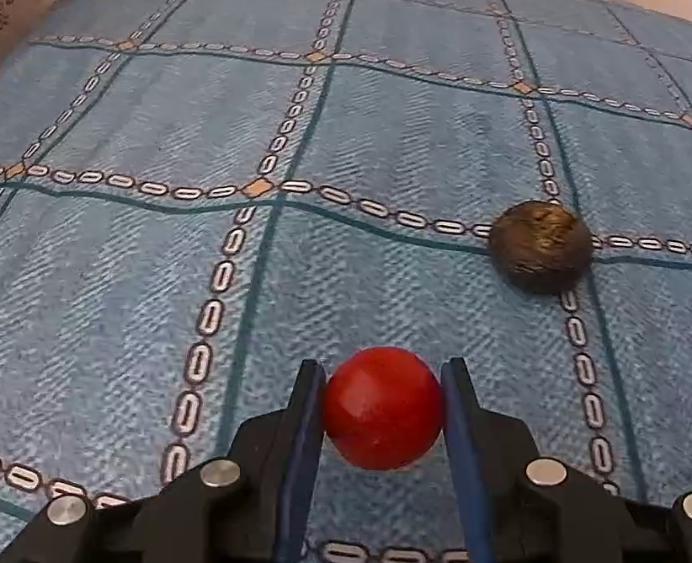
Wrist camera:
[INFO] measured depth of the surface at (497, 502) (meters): 0.076
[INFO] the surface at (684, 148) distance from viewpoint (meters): 0.260
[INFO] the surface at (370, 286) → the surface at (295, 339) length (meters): 0.035
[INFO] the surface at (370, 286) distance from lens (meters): 0.181
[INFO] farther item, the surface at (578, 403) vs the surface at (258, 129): surface at (258, 129)
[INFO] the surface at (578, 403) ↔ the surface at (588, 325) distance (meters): 0.034
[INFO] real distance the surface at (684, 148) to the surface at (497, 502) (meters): 0.283
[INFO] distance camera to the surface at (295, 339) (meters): 0.163
